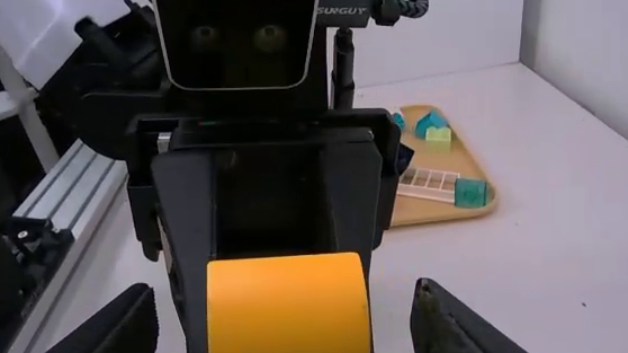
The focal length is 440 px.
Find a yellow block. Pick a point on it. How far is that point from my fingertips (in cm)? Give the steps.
Where the fingertips would meet: pixel (282, 305), depth ≈ 9.5 cm
Yellow block: pixel (289, 318), depth ≈ 8.4 cm
Forward = object depth - fingertip depth = 8.4 - 9.5 = -1.1 cm
Right of the fingertips ≈ 0.1 cm
Down from the fingertips ≈ -0.1 cm
Distance = sqrt(forward^2 + right^2 + down^2) = sqrt((-1.1)^2 + 0.1^2 + (-0.1)^2) = 1.1 cm
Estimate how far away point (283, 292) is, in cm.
8.6
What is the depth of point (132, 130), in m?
0.157
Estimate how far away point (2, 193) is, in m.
0.378
